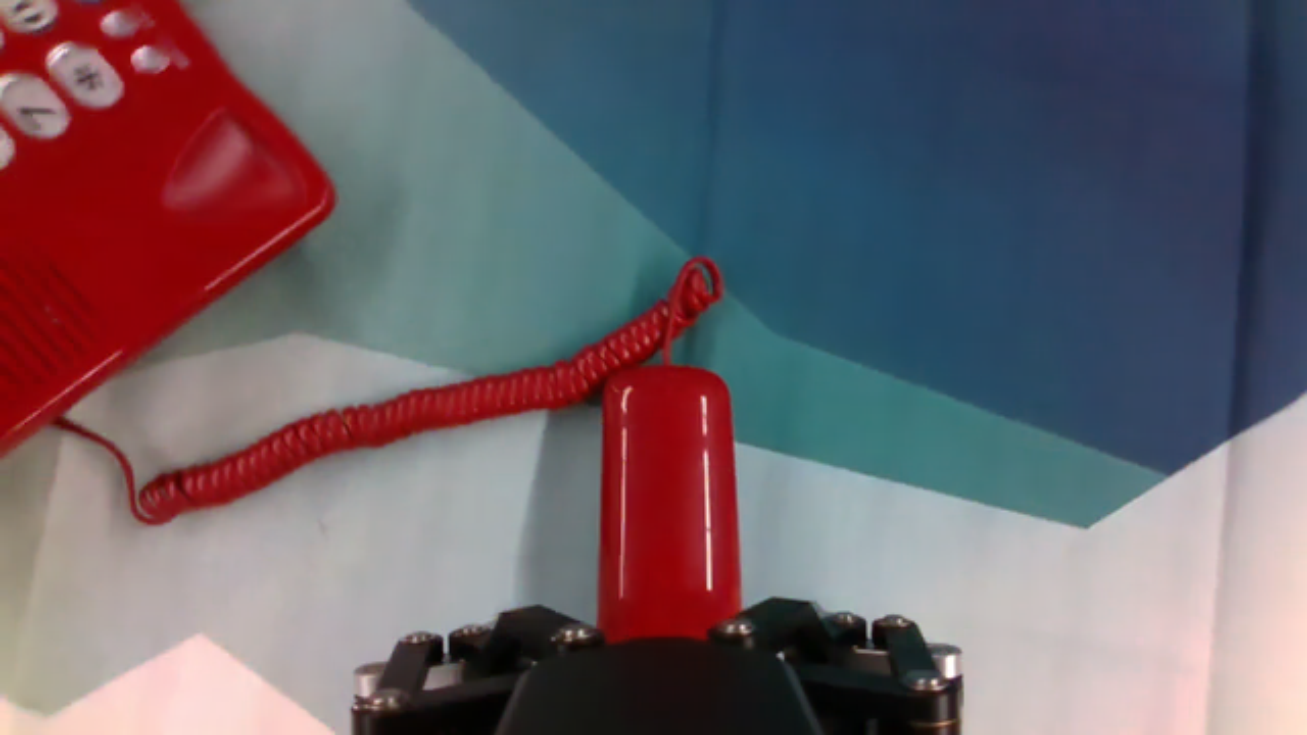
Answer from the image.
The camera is 0.336 meters above the work surface.
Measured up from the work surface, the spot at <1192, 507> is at 0.000 meters.
